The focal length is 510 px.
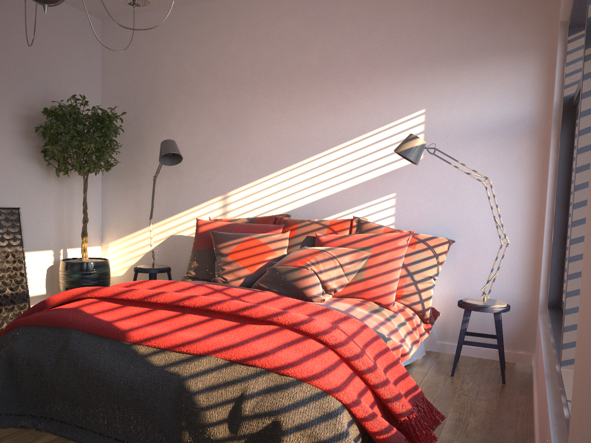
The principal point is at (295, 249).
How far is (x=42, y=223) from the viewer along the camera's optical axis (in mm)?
4691

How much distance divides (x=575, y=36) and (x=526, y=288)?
1705mm

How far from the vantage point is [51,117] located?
172 inches

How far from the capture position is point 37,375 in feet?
8.01

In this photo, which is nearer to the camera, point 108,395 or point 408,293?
point 108,395

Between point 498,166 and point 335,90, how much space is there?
4.69 ft

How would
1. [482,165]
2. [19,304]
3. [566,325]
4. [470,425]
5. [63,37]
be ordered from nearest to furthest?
[566,325] < [470,425] < [482,165] < [19,304] < [63,37]

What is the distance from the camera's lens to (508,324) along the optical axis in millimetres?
3762

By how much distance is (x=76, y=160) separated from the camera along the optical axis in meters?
4.38

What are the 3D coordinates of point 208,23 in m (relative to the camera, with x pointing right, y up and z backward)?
(-0.80, 2.06, -4.65)

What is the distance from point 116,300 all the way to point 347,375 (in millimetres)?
1380

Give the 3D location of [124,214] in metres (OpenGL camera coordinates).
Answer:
(-1.74, 0.36, -5.20)

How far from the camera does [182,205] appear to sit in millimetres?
4902

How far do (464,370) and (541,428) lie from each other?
1.36 metres

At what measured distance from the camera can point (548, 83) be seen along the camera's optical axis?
3.55m

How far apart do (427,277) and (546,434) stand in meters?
1.84

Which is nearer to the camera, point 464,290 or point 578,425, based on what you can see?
point 578,425

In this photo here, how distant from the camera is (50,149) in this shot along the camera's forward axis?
14.4 feet

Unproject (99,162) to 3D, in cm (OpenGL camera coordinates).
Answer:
(-176, 78, -458)

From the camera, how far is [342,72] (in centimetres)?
416

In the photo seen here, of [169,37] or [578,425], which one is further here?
[169,37]

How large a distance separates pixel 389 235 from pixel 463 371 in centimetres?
107

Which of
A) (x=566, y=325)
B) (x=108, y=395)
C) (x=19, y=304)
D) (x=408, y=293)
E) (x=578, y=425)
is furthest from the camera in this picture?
(x=19, y=304)
